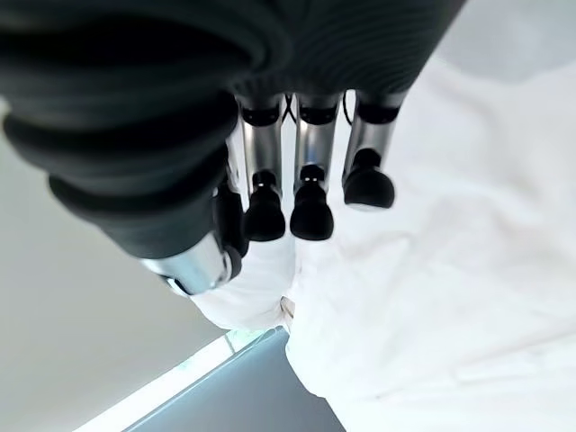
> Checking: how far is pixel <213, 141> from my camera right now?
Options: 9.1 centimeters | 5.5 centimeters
5.5 centimeters
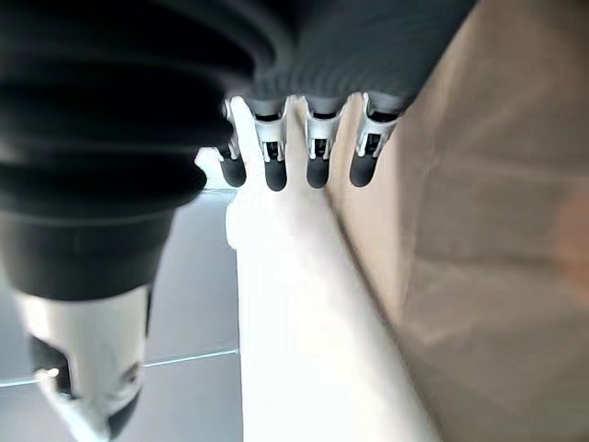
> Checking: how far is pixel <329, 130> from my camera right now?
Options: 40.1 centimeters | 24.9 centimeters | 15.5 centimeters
15.5 centimeters
